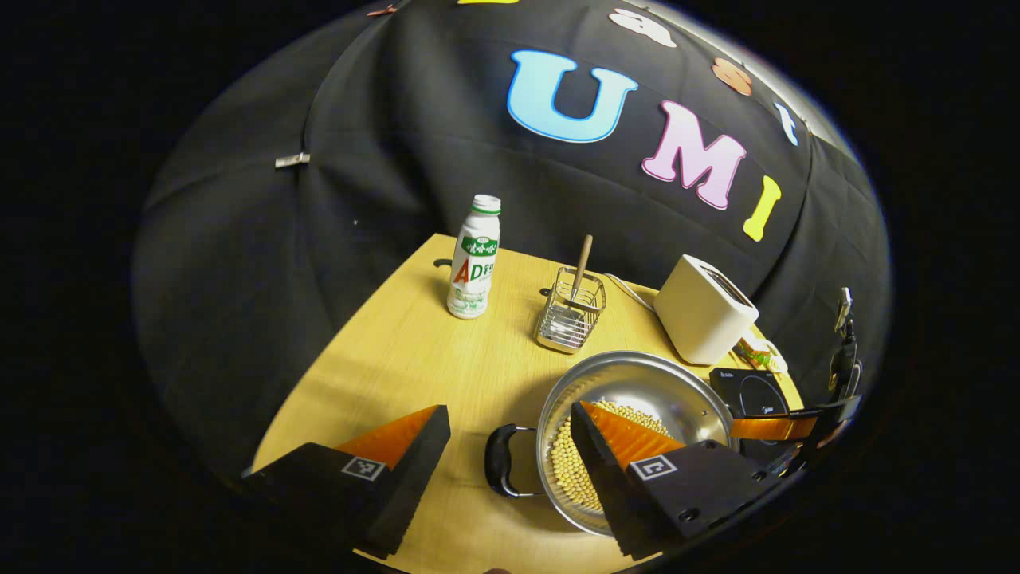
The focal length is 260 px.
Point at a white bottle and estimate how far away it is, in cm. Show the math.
Pixel: (476, 245)
Edges: (453, 253), (495, 260)
Apparent size = √((495 − 453)² + (260 − 253)²) = 43 px
Physical size ≈ 5.6 cm
Distance from the camera = focal length × physical size ÷ apparent size = 260 × 5.6 ÷ 43 = 33.9 cm
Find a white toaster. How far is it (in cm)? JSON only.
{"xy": [706, 312], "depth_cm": 37.1}
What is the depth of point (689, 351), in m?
0.393
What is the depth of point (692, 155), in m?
0.494
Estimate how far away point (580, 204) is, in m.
0.631
